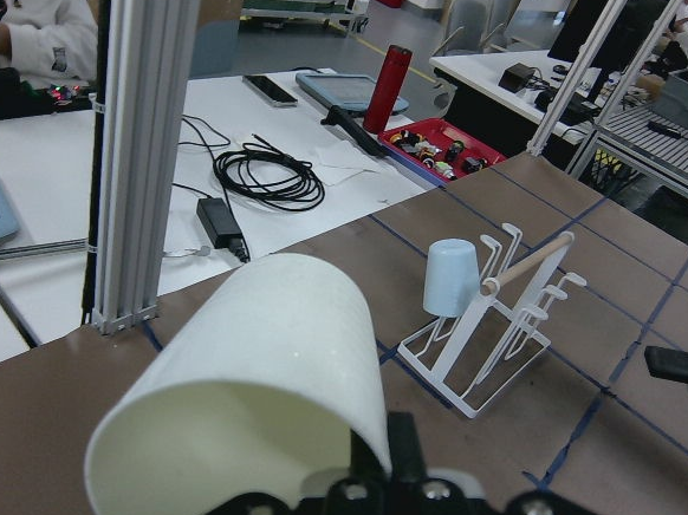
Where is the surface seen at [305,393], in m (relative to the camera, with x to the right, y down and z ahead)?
(-0.009, 0.030, 0.122)

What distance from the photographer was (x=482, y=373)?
71.1cm

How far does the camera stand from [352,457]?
134 mm

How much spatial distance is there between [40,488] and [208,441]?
1.324 ft

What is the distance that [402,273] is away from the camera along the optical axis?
0.888 m

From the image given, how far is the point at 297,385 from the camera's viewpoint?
0.123m

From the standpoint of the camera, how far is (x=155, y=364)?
0.142m

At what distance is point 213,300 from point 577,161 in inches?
79.88

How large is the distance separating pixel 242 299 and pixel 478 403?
61.7 cm

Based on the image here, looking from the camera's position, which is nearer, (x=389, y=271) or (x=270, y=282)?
(x=270, y=282)

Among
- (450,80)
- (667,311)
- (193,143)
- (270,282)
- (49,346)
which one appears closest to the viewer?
(270,282)

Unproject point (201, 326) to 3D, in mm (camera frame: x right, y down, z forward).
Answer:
(-39, 19, 150)

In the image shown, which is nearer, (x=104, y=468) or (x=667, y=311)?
(x=104, y=468)

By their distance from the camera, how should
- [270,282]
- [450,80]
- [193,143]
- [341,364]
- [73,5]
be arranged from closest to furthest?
[341,364] < [270,282] < [193,143] < [73,5] < [450,80]

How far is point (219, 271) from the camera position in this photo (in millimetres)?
874

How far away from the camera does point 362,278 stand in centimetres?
84.6

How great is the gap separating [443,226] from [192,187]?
0.482 m

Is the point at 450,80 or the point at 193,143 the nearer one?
the point at 193,143

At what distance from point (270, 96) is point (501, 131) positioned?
3.451 feet

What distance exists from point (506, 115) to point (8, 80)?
1.649 metres

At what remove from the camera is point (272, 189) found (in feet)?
3.592

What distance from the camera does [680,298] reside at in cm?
109.3

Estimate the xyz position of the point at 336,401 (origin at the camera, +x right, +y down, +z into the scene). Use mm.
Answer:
(-2, 32, 124)
